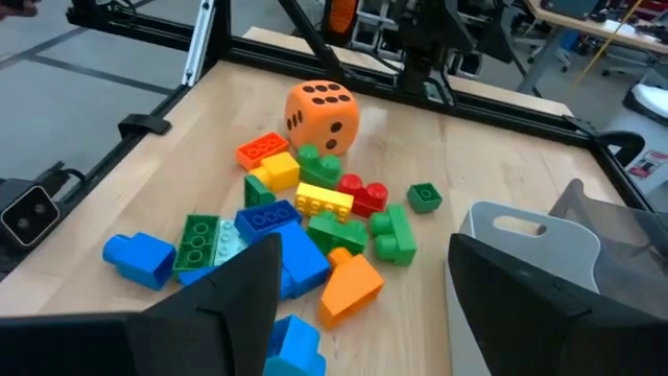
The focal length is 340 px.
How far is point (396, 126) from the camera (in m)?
0.571
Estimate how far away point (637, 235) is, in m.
0.444
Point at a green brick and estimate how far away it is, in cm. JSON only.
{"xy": [425, 200], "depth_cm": 42.6}
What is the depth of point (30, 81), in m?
1.806
